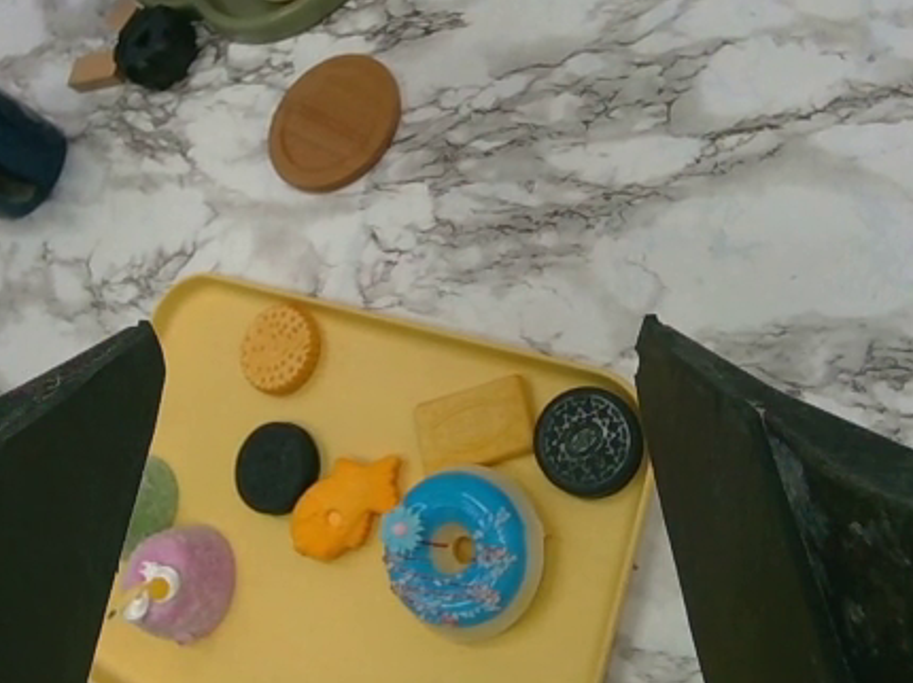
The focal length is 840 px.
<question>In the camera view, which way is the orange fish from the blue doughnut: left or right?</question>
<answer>left</answer>
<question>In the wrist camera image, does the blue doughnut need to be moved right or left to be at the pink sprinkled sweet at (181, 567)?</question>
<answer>left</answer>
